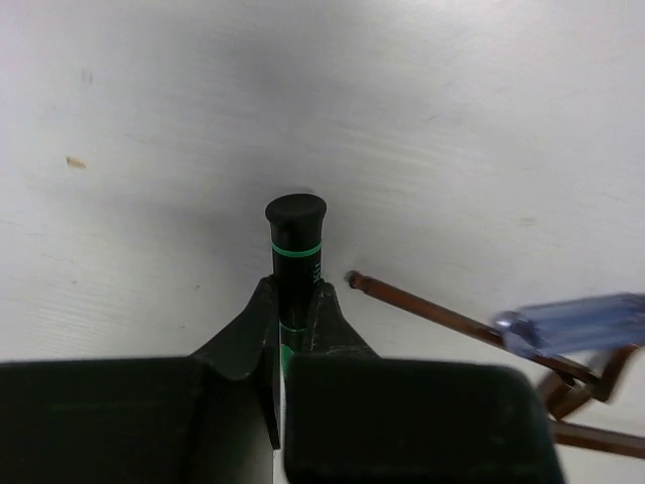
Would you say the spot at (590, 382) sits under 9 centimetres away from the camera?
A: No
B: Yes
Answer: A
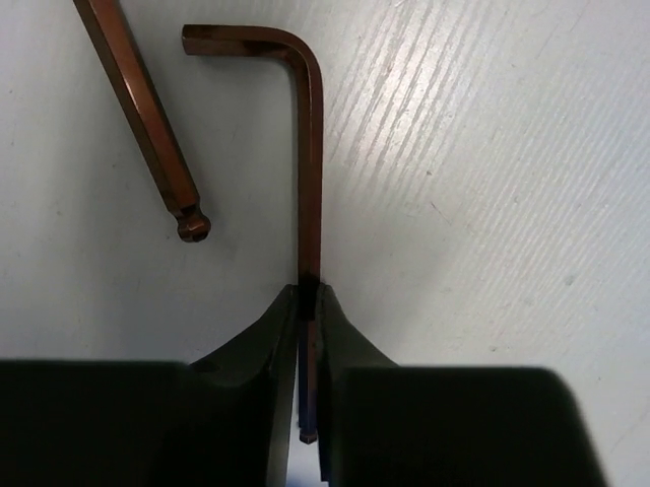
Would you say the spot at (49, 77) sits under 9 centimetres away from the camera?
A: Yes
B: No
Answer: B
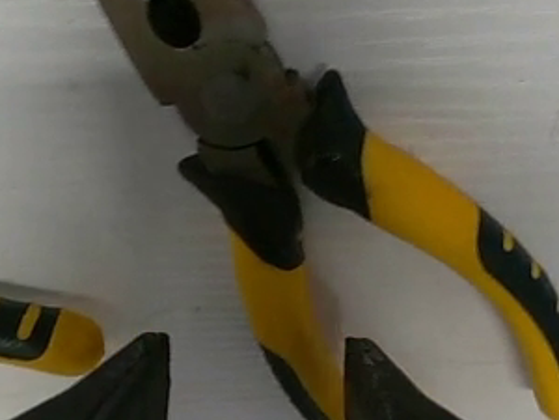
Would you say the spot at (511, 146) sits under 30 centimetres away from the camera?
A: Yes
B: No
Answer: A
